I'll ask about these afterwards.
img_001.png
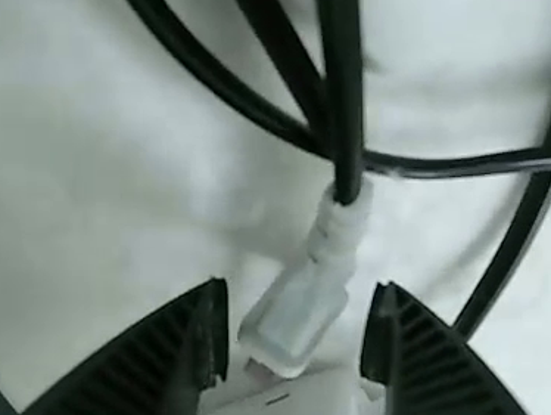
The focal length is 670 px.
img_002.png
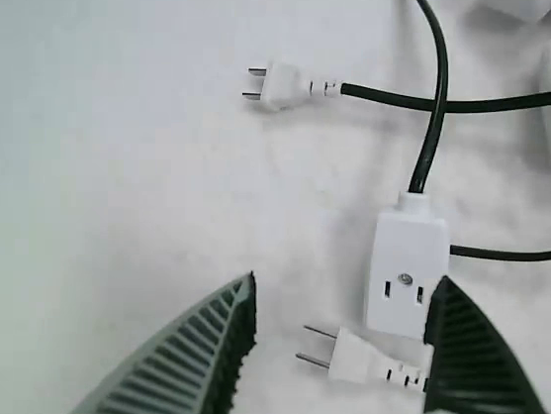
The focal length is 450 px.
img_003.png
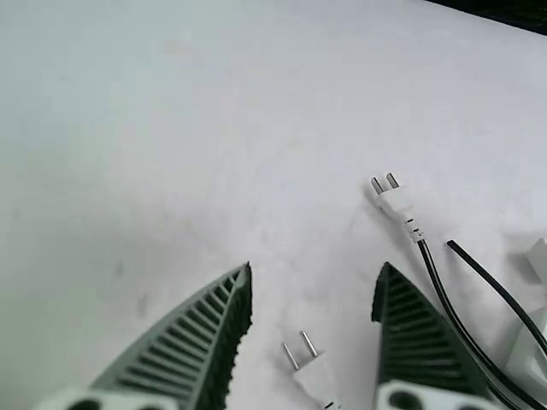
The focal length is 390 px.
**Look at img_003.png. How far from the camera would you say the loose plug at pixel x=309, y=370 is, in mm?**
The loose plug at pixel x=309, y=370 is at a depth of 194mm.

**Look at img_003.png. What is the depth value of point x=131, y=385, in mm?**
Point x=131, y=385 sits 80mm from the camera.

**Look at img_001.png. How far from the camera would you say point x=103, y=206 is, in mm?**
Measured from the camera, point x=103, y=206 is 128mm away.

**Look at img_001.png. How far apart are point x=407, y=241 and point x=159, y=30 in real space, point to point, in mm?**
In the real scene, point x=407, y=241 and point x=159, y=30 are separated by 67mm, point to point.

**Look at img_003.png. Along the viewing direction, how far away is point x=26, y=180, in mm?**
Looking through the camera, point x=26, y=180 is about 225mm away.

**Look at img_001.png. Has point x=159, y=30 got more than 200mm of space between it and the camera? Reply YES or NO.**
NO

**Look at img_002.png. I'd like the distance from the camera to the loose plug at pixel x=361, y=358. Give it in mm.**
The distance between the lens and the loose plug at pixel x=361, y=358 is 173mm.

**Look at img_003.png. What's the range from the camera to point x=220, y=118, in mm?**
From where the picture was taken, point x=220, y=118 is about 248mm away.

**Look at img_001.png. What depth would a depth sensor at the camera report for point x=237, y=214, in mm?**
The distance between the camera and point x=237, y=214 comes out to 130mm.

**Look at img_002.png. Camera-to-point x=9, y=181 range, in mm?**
As far as I can tell, point x=9, y=181 is 232mm from the camera.

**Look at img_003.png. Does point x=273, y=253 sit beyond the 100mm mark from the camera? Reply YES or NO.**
YES

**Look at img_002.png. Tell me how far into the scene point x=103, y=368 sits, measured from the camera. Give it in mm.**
The camera sees point x=103, y=368 at a depth of 212mm.

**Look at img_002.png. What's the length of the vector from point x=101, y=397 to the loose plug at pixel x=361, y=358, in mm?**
The distance of point x=101, y=397 from the loose plug at pixel x=361, y=358 is about 112mm.

